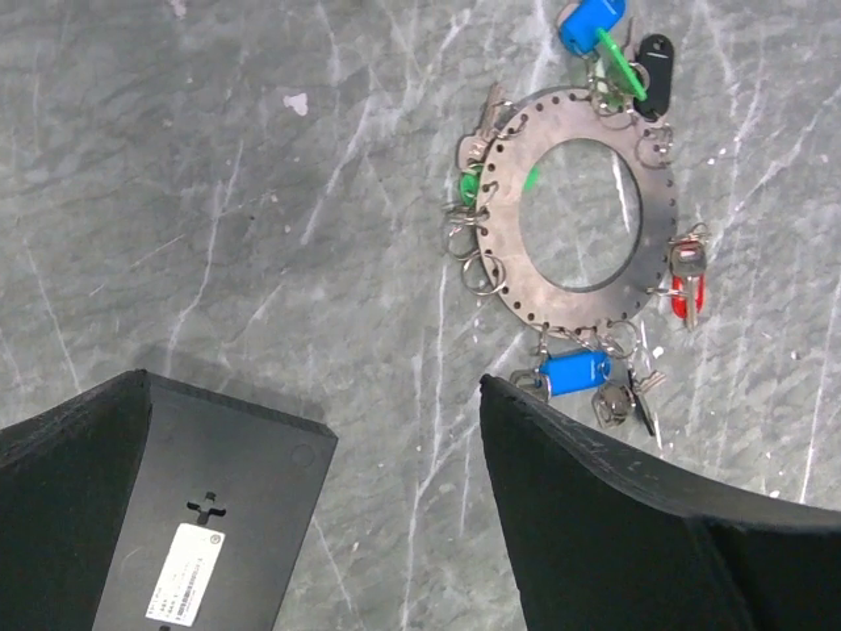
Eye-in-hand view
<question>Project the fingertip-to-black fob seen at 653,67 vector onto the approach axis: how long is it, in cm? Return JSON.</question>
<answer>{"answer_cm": 24.1}</answer>
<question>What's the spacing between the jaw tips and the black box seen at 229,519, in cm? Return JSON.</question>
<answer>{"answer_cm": 14.2}</answer>
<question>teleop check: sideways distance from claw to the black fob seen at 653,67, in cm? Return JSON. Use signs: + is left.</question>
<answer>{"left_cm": -18.9}</answer>
